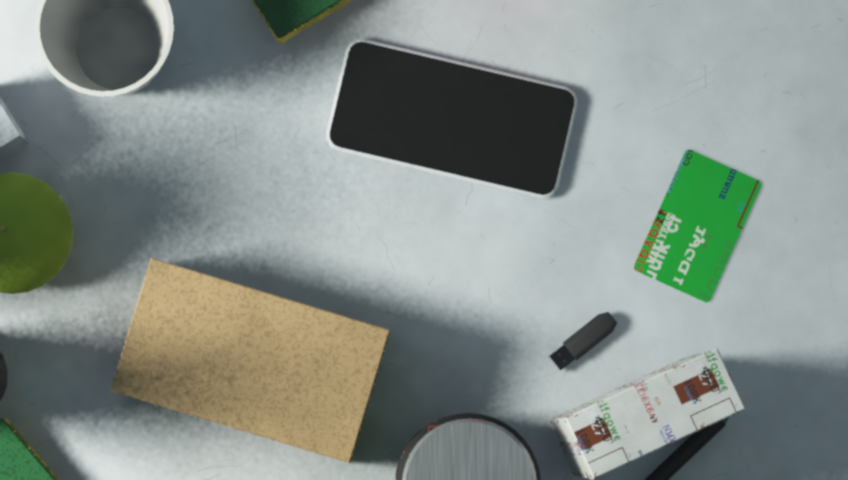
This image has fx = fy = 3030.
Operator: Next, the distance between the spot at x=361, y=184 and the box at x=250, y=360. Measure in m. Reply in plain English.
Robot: The distance of the spot at x=361, y=184 from the box at x=250, y=360 is about 0.15 meters.
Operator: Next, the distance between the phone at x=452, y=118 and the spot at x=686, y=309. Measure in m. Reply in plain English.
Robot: The distance of the phone at x=452, y=118 from the spot at x=686, y=309 is about 0.19 meters.
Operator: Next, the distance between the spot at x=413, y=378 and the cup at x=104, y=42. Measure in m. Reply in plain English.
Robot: The distance of the spot at x=413, y=378 from the cup at x=104, y=42 is about 0.29 meters.
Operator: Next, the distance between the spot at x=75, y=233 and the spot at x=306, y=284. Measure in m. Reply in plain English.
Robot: The distance of the spot at x=75, y=233 from the spot at x=306, y=284 is about 0.15 meters.
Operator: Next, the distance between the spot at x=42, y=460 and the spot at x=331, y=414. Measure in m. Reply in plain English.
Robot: The distance of the spot at x=42, y=460 from the spot at x=331, y=414 is about 0.20 meters.
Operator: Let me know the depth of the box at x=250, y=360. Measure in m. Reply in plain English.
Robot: In camera coordinates, the box at x=250, y=360 has a depth of 1.86 meters.
